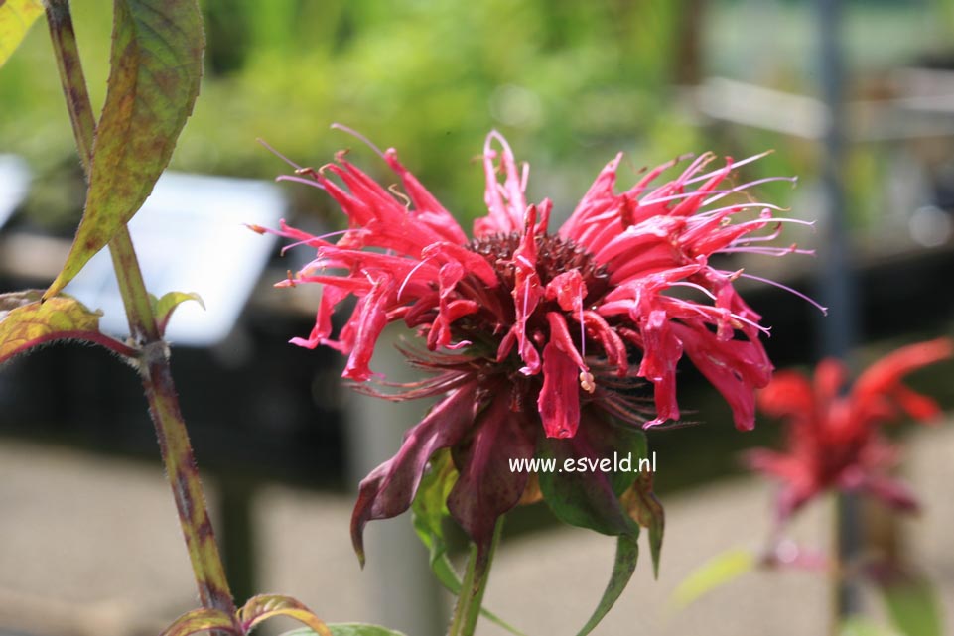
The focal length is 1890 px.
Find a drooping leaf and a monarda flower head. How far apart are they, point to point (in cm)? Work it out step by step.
Drooping leaf: at (279, 608), depth: about 21.4 cm
Monarda flower head: at (541, 326), depth: about 24.1 cm
Offset in the image plane: about 4.4 cm
Depth offset = 24.1 - 21.4 = 2.7 cm
Straight-line distance = sqrt(offset in the image plane^2 + depth offset^2) = sqrt(4.4^2 + 2.7^2) = 5.2 cm
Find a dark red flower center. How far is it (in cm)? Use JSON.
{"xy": [546, 260], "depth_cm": 25.1}
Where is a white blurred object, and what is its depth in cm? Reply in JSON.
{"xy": [193, 253], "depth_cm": 58.6}
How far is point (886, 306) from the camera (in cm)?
66.0
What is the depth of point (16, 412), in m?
0.66
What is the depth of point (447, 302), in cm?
23.8
